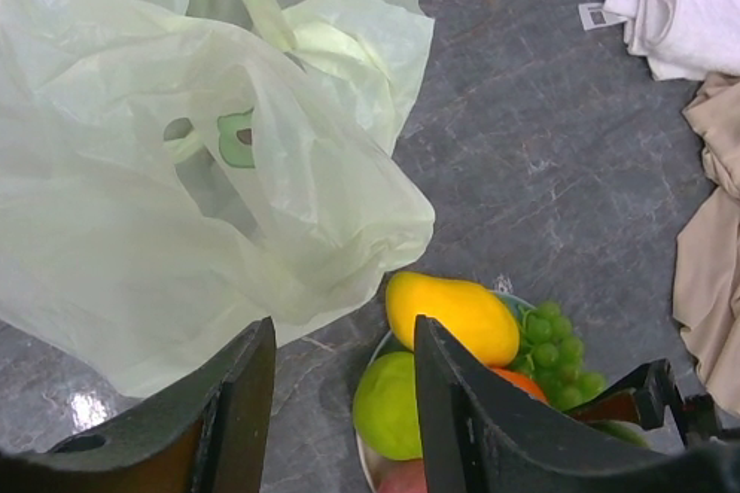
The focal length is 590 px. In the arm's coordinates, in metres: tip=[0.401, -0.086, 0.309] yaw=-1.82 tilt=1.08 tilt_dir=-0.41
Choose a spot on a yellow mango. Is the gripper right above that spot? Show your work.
Yellow mango: pixel (468, 309)
Spot straight below the gripper: (237, 354)
Gap right in the picture ≈ 0.156 m
Gap up in the picture ≈ 0.030 m
Picture right, in the arm's axes = (cos(yaw), sin(yaw)) = (cos(-1.82), sin(-1.82)) = (-0.247, -0.969)
Picture up, in the arm's axes = (-sin(yaw), cos(yaw)) = (0.969, -0.247)
Move = gap right * picture right + gap up * picture up = 0.156 * (-0.247, -0.969) + 0.030 * (0.969, -0.247) = (-0.009, -0.159) m
Target = tip + move = (0.401, -0.086) + (-0.009, -0.159) = (0.392, -0.245) m
Distance to move = sqrt((-0.009)^2 + (-0.159)^2) = 0.159 m
Lined up (within 0.02 m)? 0.159 >= 0.02, so no
